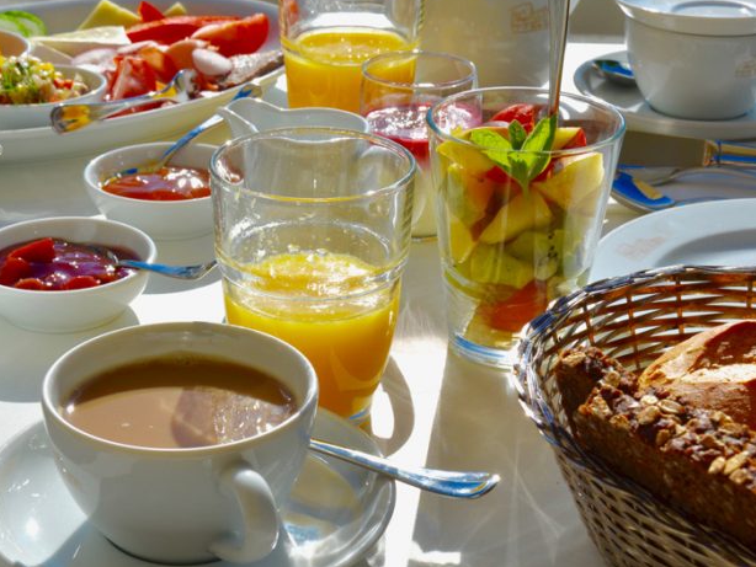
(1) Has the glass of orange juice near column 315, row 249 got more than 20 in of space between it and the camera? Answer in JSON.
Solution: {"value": true}
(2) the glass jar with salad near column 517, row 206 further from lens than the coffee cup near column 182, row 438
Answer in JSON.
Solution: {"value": true}
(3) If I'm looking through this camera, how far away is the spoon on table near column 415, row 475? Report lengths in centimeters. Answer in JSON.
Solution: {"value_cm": 69}
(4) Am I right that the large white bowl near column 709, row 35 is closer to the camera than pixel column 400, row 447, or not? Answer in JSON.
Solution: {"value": false}
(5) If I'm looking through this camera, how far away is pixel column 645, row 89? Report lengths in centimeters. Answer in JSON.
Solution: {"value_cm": 107}
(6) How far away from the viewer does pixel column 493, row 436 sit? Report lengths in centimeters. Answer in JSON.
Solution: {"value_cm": 78}
